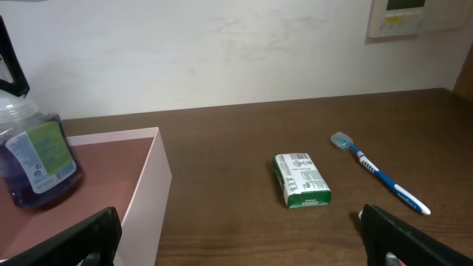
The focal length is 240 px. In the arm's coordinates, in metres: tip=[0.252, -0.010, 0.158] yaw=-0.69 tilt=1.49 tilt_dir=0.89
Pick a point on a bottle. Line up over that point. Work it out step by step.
Bottle: pixel (36, 159)
Going straight down, the gripper lands: below the image
Gap right in the image ≈ -0.231 m
Gap up in the image ≈ 0.152 m
Image right, in the arm's axes = (cos(yaw), sin(yaw)) = (cos(-0.69), sin(-0.69)) = (0.771, -0.637)
Image up, in the arm's axes = (-sin(yaw), cos(yaw)) = (0.637, 0.771)
Move = gap right * image right + gap up * image up = -0.231 * (0.771, -0.637) + 0.152 * (0.637, 0.771) = (-0.081, 0.264) m
Goal = tip + move = (0.252, -0.010) + (-0.081, 0.264) = (0.171, 0.254) m
Length of the move = sqrt((-0.081)^2 + 0.264^2) = 0.276 m
Lined up to begin with (within 0.02 m)? 0.276 >= 0.02, so no
